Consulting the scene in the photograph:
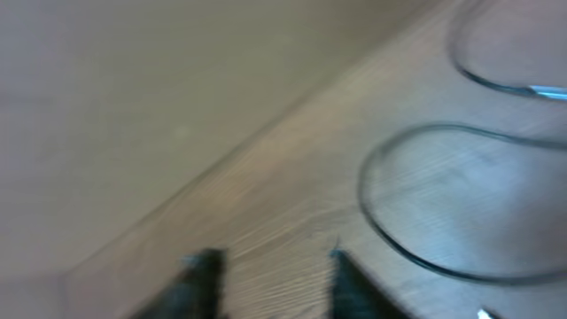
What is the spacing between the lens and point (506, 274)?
24.9 centimetres

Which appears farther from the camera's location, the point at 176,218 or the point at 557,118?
the point at 176,218

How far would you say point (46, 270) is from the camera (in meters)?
0.777

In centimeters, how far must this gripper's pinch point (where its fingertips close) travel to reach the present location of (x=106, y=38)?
24.9

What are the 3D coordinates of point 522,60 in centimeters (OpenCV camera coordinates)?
(21.8, -8.8, 25.7)

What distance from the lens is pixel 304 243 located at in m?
0.380

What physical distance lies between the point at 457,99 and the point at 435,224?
12.7 centimetres

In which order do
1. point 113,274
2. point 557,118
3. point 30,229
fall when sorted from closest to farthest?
point 557,118, point 30,229, point 113,274

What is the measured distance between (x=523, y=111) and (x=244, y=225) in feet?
1.206

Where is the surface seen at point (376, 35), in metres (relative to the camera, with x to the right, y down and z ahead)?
(0.112, -0.144, 0.335)

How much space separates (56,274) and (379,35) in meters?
1.051

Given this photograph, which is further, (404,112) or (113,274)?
(113,274)

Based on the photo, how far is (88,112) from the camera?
309 millimetres

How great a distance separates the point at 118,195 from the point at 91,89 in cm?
27.3

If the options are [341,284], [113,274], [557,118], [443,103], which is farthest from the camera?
[113,274]

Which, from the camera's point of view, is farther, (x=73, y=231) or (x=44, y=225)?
(x=73, y=231)

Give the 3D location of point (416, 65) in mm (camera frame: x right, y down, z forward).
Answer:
(149, -102, 313)

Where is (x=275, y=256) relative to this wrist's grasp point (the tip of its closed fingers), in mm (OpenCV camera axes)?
(-8, 105, 312)

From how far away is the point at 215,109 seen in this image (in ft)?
1.216

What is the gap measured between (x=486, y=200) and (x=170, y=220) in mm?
525

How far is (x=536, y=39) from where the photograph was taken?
0.252 metres

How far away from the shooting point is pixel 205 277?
0.239 ft

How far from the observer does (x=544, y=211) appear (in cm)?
23.8

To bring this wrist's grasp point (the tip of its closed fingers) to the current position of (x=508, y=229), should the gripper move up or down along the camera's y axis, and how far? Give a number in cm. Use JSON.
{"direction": "down", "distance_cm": 2.8}

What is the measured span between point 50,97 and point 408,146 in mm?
369

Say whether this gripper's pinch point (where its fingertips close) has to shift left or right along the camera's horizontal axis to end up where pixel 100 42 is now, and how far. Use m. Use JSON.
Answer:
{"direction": "left", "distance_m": 0.154}

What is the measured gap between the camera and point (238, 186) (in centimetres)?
46.5
